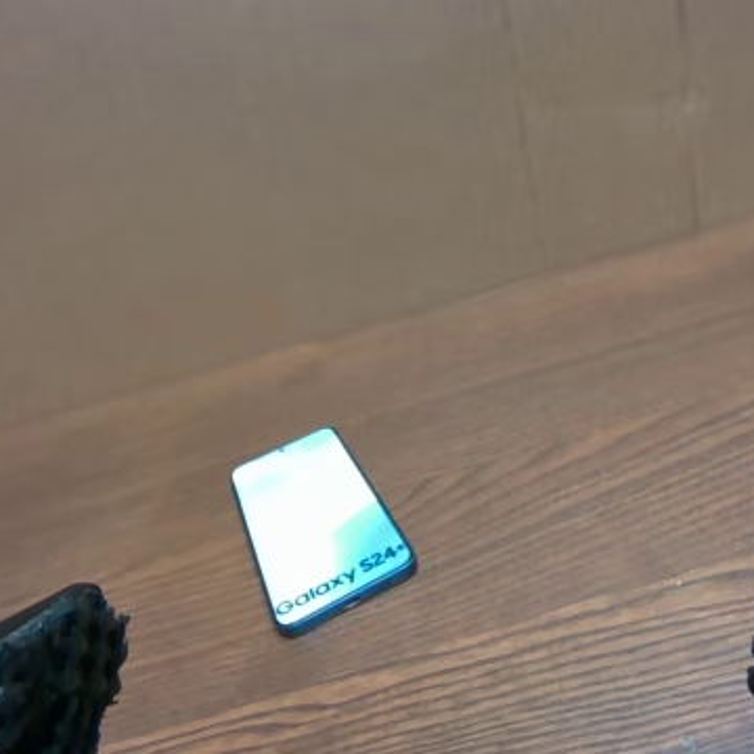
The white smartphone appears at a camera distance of 367 millimetres.
